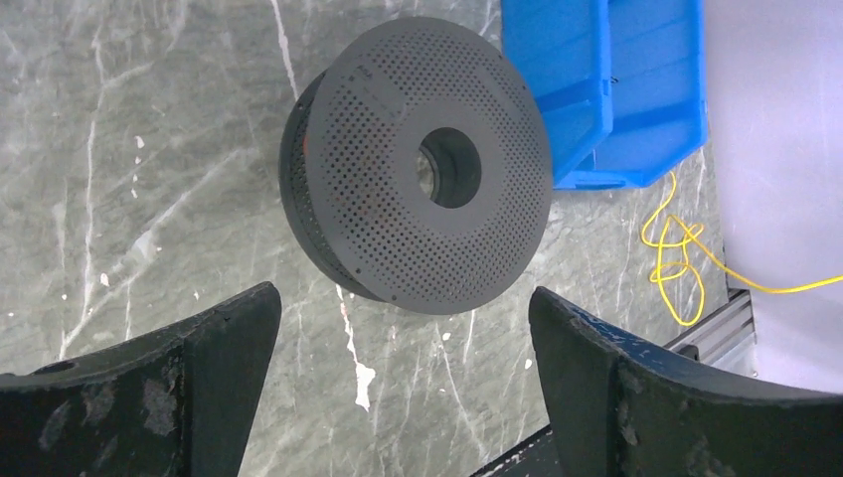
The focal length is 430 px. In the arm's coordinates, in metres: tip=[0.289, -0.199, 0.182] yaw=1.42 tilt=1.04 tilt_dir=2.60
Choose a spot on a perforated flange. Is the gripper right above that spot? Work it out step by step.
Perforated flange: pixel (422, 91)
Going straight down, the gripper lands at: (276, 273)
Error right in the image ≈ 0.073 m
Error up in the image ≈ 0.119 m
Image right, in the arm's axes = (cos(yaw), sin(yaw)) = (cos(1.42), sin(1.42)) = (0.150, 0.989)
Image up, in the arm's axes = (-sin(yaw), cos(yaw)) = (-0.989, 0.150)
Move = error right × image right + error up × image up = 0.073 × (0.150, 0.989) + 0.119 × (-0.989, 0.150) = (-0.107, 0.090) m
Goal = tip + move = (0.289, -0.199) + (-0.107, 0.090) = (0.182, -0.109) m
Distance to move = √((-0.107)² + 0.090²) = 0.140 m
Lined up (within 0.02 m)? 0.140 ≥ 0.02, so no
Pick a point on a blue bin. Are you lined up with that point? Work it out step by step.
Blue bin: pixel (604, 55)
Going straight down, the gripper lands at: (276, 273)
Error right in the image ≈ 0.198 m
Error up in the image ≈ 0.157 m
Image right, in the arm's axes = (cos(yaw), sin(yaw)) = (cos(1.42), sin(1.42)) = (0.150, 0.989)
Image up, in the arm's axes = (-sin(yaw), cos(yaw)) = (-0.989, 0.150)
Move = error right × image right + error up × image up = 0.198 × (0.150, 0.989) + 0.157 × (-0.989, 0.150) = (-0.126, 0.219) m
Goal = tip + move = (0.289, -0.199) + (-0.126, 0.219) = (0.163, 0.020) m
Distance to move = √((-0.126)² + 0.219²) = 0.253 m
Lined up (within 0.02 m)? 0.253 ≥ 0.02, so no
